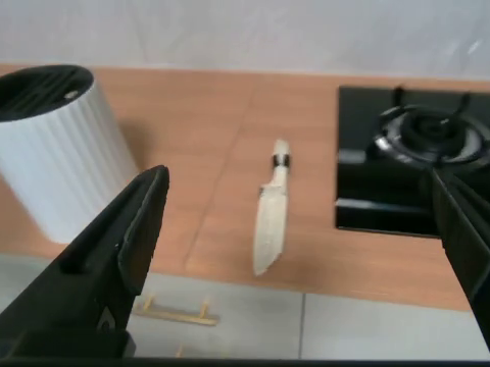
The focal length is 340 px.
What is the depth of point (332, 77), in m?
0.77
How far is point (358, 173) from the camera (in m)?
0.54
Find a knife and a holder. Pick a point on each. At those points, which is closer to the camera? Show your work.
Knife: pixel (272, 209), depth: about 47.0 cm
Holder: pixel (49, 143), depth: about 37.0 cm
Depths: 37.0 < 47.0
Closer to the camera: holder
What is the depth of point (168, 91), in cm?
74.3
